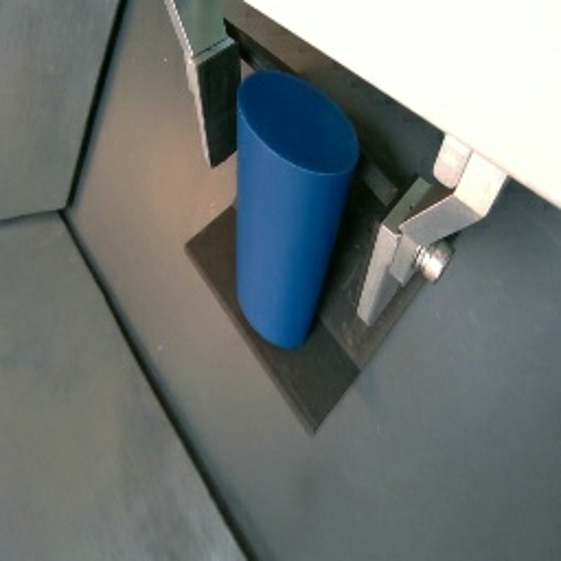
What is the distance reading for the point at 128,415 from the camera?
0.291 metres

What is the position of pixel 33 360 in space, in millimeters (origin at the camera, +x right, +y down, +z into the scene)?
(-218, 55, 308)

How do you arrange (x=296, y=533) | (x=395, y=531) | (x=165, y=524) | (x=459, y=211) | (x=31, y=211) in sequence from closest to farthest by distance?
(x=459, y=211)
(x=395, y=531)
(x=296, y=533)
(x=165, y=524)
(x=31, y=211)

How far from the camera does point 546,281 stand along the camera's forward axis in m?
0.156

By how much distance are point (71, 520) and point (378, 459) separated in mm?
237

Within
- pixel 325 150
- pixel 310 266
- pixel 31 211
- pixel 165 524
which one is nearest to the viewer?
pixel 325 150

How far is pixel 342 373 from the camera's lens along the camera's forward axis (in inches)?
7.83

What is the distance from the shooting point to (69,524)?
264 millimetres

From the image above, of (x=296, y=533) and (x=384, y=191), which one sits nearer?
(x=384, y=191)

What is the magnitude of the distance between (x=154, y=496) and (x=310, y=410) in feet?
0.524

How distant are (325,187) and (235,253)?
4.41 inches

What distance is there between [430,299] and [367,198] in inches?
2.10

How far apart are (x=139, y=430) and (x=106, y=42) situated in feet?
0.823

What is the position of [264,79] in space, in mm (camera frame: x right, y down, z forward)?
(-4, -60, 136)

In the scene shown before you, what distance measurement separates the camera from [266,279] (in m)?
0.163

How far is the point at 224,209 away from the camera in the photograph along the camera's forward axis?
25.1 cm

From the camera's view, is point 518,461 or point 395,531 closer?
point 518,461

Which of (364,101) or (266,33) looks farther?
(266,33)

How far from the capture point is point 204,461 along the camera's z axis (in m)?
0.287

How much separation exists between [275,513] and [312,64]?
0.768 feet

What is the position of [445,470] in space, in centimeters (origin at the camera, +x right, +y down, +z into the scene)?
(9.5, 7.8, 18.7)

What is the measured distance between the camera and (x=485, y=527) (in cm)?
17.9

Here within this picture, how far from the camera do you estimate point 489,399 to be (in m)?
0.173
